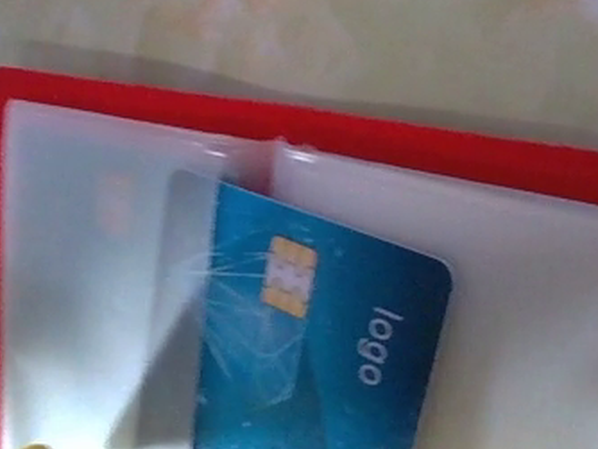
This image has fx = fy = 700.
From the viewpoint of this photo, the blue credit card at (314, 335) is 11 centimetres away.
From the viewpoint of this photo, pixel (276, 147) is 11 centimetres away.
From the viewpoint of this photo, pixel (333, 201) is 10 centimetres away.
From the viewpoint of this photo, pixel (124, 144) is 13 centimetres away.
